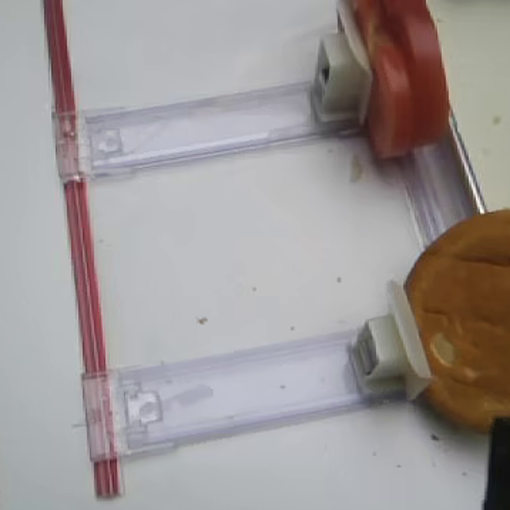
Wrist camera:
- What left/right and up/down correction puts the red strip dead ahead of the jaws? (in cm) Format: JSON Positive means right and down.
- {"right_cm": -5.4, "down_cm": 11.0}
- Given the gripper's current pointing direction, how far ahead of the fingertips is the red strip? (in cm) Format: JSON
- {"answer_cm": 15.0}
